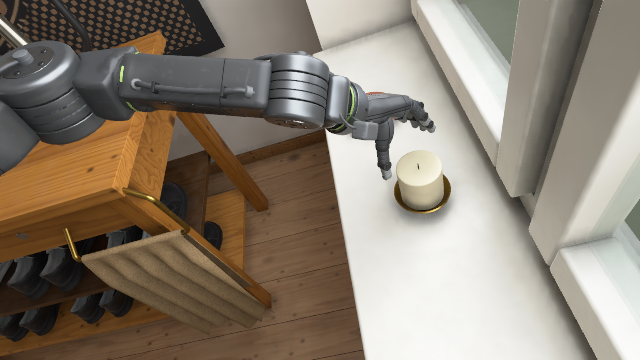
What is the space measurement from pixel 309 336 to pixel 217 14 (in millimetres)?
1156

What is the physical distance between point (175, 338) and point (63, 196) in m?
0.91

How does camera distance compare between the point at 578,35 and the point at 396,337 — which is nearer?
the point at 578,35

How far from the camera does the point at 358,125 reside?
0.36 m

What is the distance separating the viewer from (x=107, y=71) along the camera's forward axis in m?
0.40

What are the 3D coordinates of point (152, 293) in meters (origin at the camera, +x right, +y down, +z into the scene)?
(-0.461, 0.313, 1.009)

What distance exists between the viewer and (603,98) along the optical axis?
258mm

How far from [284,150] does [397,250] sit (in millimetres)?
1293

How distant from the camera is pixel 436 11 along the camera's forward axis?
0.71 m

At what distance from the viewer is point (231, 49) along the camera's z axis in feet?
4.49

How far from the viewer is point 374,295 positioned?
542 millimetres

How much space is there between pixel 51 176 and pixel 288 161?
3.587ft

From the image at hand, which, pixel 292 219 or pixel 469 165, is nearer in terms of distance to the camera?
pixel 469 165

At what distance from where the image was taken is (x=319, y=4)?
2.783 ft

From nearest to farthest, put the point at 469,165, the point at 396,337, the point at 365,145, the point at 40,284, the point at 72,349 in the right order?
the point at 396,337 < the point at 469,165 < the point at 365,145 < the point at 40,284 < the point at 72,349

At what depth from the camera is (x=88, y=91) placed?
402 millimetres

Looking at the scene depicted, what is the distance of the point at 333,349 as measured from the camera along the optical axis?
1.22m

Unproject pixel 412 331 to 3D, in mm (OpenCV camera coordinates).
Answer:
(126, 206, 499)

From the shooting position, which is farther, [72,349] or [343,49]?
[72,349]

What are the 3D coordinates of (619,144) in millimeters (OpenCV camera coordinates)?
(219, -26, 267)

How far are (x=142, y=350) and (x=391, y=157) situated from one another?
4.317 ft

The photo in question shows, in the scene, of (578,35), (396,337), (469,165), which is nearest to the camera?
(578,35)

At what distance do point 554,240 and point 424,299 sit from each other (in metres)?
0.19
